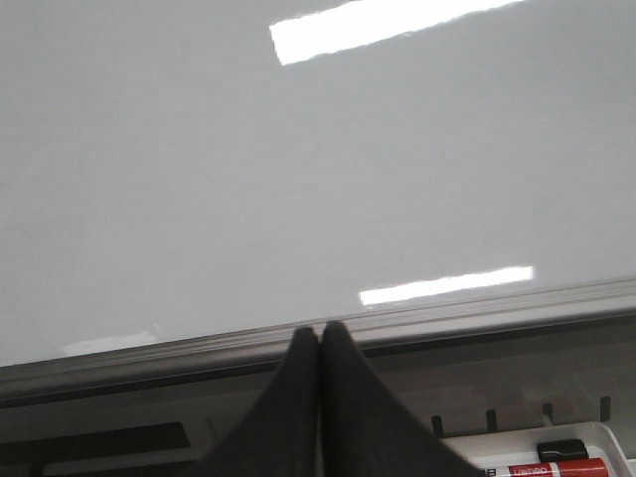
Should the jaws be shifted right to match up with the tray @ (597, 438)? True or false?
true
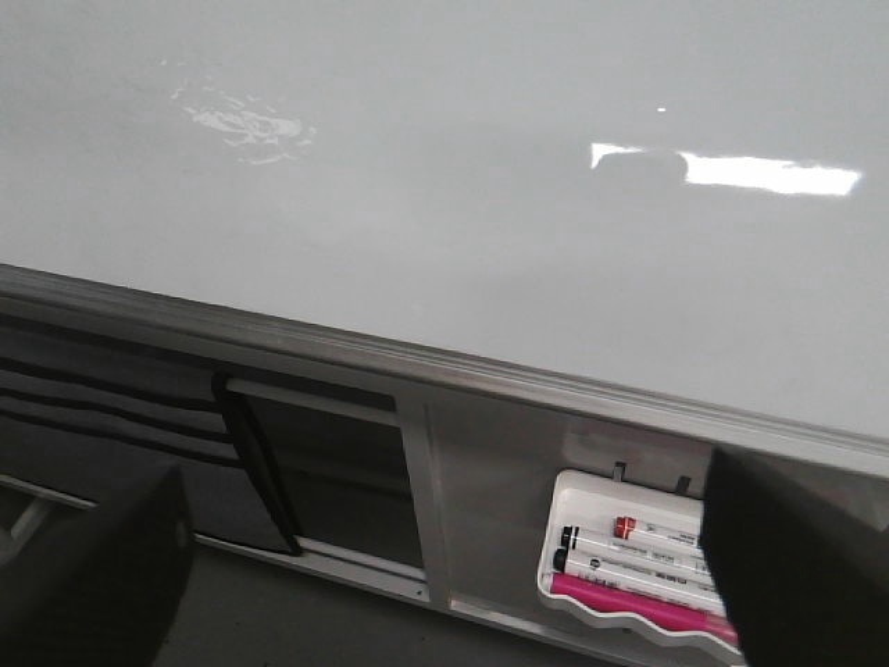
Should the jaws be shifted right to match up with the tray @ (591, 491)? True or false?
true
